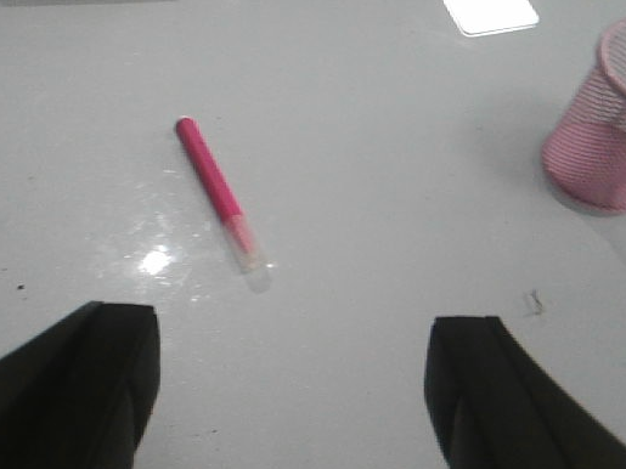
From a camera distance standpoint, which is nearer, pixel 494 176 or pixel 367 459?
pixel 367 459

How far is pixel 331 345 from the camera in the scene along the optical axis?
351mm

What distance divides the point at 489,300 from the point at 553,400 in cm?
29.3

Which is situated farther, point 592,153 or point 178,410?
point 592,153

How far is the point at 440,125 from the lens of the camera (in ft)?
1.46

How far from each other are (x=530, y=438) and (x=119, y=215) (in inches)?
13.79

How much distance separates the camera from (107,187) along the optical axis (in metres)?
0.40

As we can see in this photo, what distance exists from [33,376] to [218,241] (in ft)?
0.99

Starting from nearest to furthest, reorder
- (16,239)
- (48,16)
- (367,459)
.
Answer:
(367,459) < (16,239) < (48,16)

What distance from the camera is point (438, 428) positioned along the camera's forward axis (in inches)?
4.15

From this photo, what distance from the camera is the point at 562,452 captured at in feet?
0.26

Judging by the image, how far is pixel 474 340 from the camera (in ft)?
0.34

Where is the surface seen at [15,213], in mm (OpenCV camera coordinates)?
(-196, -14, 390)

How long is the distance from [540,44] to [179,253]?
0.34m

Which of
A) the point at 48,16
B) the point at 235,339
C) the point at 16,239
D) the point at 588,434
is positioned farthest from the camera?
the point at 48,16

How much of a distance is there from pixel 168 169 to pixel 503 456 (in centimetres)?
36.5

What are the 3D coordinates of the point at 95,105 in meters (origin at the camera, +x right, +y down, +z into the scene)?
(-0.163, -0.097, 0.443)

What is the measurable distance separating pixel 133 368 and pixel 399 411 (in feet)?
0.86

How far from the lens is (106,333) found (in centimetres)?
10.2

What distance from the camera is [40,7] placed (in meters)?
0.50

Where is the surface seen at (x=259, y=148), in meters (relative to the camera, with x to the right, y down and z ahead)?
(-0.039, -0.062, 0.427)

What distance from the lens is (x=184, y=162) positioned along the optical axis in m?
0.42

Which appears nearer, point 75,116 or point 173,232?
point 173,232
